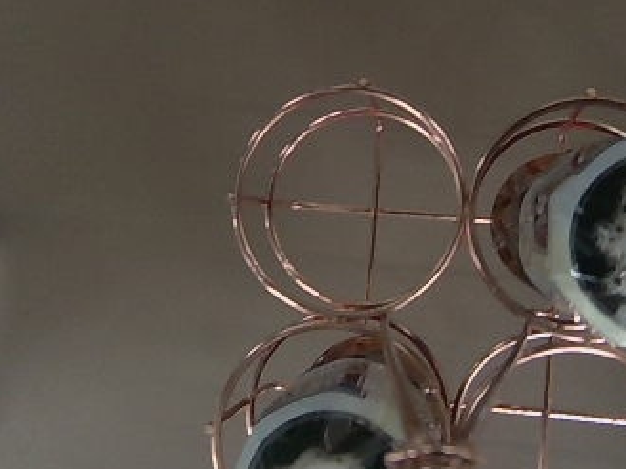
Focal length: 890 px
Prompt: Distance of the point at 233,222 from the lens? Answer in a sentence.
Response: I'd say 20.1 inches.

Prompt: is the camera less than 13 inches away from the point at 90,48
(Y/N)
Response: N

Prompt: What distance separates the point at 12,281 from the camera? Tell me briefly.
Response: Somewhere near 21.3 inches.

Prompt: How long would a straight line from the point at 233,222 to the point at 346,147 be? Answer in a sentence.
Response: That's roughly 3.1 inches.

